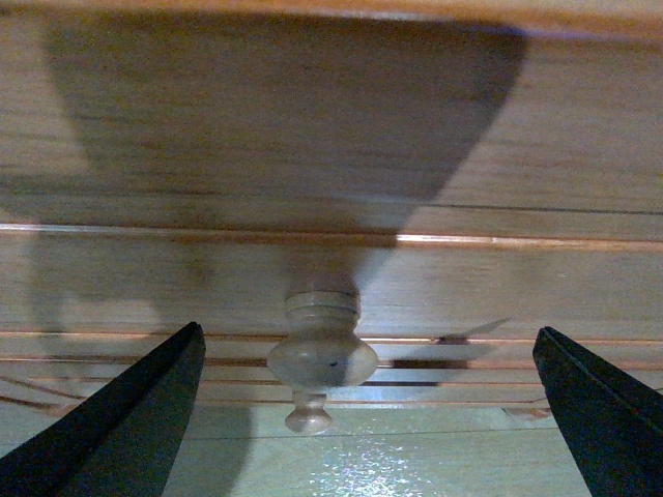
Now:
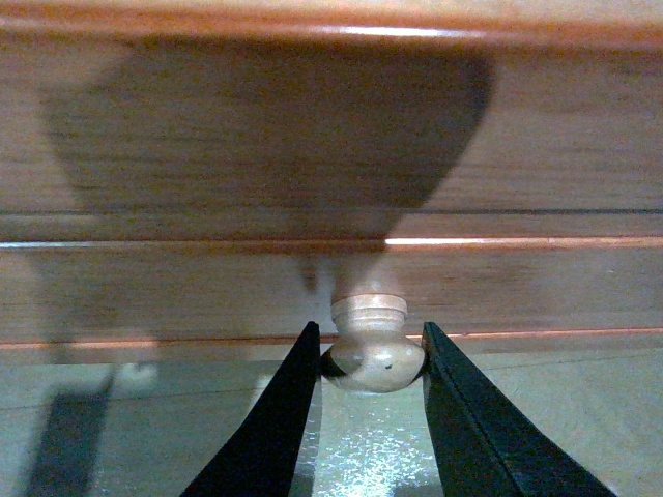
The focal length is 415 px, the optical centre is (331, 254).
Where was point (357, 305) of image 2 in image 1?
moved
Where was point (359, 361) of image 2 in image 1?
moved
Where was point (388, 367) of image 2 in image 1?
moved
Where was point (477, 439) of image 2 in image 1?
on the gripper
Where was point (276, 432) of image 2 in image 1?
on the gripper
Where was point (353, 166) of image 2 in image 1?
moved
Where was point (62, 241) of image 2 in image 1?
out of view
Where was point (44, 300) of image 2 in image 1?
out of view
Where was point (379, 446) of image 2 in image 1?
out of view
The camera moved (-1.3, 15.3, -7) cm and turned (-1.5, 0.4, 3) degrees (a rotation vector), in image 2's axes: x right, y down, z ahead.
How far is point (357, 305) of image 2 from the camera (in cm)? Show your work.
In image 1: it moved, so can't triangulate
Estimated depth ≈ 9.2 cm
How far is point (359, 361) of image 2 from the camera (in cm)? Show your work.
In image 1: it moved, so can't triangulate
Estimated depth ≈ 8.5 cm
